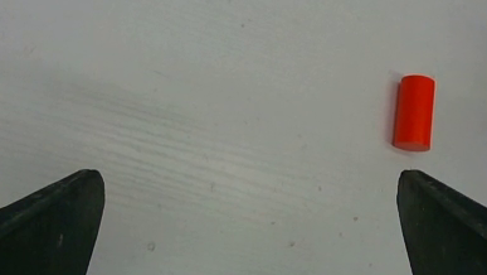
If the image centre were the origin and the x-axis pointed right, would the red cylinder located at (417, 88)'s x value be negative or positive?
1) negative
2) positive
2

Which word, left or right, makes 'the red cylinder located at (417, 88) is not to the ___ of the gripper' false from the camera's view?
1) left
2) right
2

